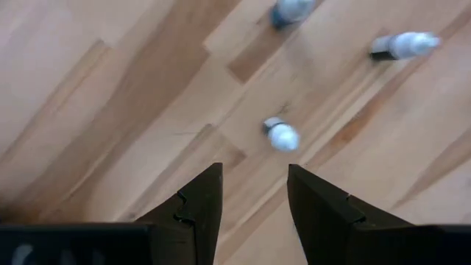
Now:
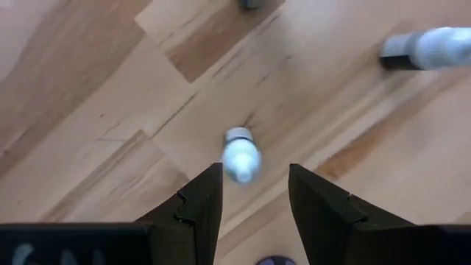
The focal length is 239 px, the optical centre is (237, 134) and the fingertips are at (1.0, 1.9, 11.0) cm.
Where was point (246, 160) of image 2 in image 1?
[288, 135]
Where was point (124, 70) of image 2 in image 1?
[196, 81]
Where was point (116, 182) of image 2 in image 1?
[193, 164]
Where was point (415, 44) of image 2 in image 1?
[392, 43]
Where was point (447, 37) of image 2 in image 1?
[410, 39]
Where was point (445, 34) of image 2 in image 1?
[409, 37]
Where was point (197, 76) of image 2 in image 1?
[247, 80]
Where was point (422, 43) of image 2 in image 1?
[396, 43]
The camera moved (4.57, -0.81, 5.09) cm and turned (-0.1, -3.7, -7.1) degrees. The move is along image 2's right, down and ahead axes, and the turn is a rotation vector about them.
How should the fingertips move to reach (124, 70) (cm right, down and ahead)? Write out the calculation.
Match in image 1: (196, 81)
Lens distortion: small
Without the rotation = (196, 81) rotated by (0.1, 3.7, 7.1) degrees = (218, 77)
Parallax in x = 218 - 124 = 94 px
Pixels from centre = 218 - 237 = -19 px
Depth = (focal length * move right - pixels from centre * move ahead) / parallax = (239 * 4.57 - (-19) * 5.09) / 94 = (1092.23 - (-96.71)) / 94 = 1188.94 / 94 = 12.6 cm
Right of the camera = (x - centre x) * depth / focal length = (124 - 237) * 12.6 / 239 = -6.0 cm
Down from the camera = (y - centre y) * depth / focal length = (70 - 134) * 12.6 / 239 = -3.4 cm
Offset = (right, down, depth) - fingertips = (-6.0, -3.4, 12.6) - (1.0, 1.9, 11.0) = (-7.0, -5.3, 1.6) cm
Would the fingertips close on that exact spot? no
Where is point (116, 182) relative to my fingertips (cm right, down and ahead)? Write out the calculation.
Match in image 1: (193, 164)
Lens distortion: small
Without the rotation = (193, 164) rotated by (0.1, 3.7, 7.1) degrees = (205, 159)
Parallax in x = 205 - 116 = 89 px
Pixels from centre = 205 - 237 = -32 px
Depth = (focal length * move right - pixels from centre * move ahead) / parallax = (239 * 4.57 - (-32) * 5.09) / 89 = (1092.23 - (-162.88)) / 89 = 1255.11 / 89 = 14.1 cm
Right of the camera = (x - centre x) * depth / focal length = (116 - 237) * 14.1 / 239 = -7.1 cm
Down from the camera = (y - centre y) * depth / focal length = (182 - 134) * 14.1 / 239 = 2.8 cm
Offset = (right, down, depth) - fingertips = (-7.1, 2.8, 14.1) - (1.0, 1.9, 11.0) = (-8.1, 0.9, 3.1) cm
Would the fingertips close on that exact spot? no
